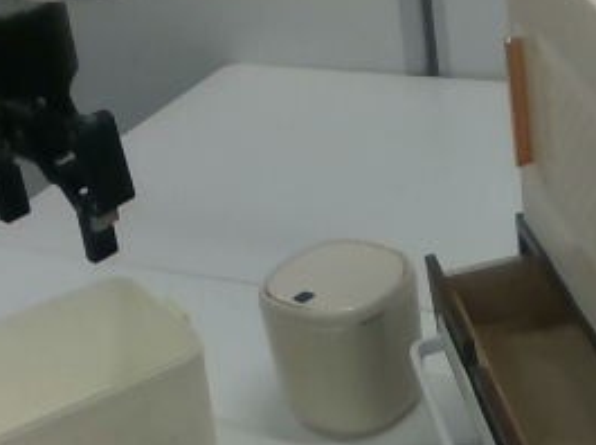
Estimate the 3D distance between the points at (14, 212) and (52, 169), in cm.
10.3
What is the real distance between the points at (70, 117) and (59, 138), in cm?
1.7
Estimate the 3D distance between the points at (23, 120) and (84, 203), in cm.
6.4
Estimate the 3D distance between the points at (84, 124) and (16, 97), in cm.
4.3
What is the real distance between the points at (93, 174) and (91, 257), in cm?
7.2
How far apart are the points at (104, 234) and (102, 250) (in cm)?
1.1
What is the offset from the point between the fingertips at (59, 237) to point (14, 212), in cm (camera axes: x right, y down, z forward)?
-3.5, -1.9, 1.9
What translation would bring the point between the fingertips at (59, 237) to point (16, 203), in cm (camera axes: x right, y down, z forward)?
-3.4, -2.5, 1.8
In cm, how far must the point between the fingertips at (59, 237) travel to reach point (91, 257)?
4.8
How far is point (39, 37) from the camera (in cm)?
80.7
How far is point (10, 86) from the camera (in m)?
0.81
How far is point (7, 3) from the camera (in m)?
0.78
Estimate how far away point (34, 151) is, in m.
0.85
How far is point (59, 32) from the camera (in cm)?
81.8
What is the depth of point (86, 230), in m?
0.87
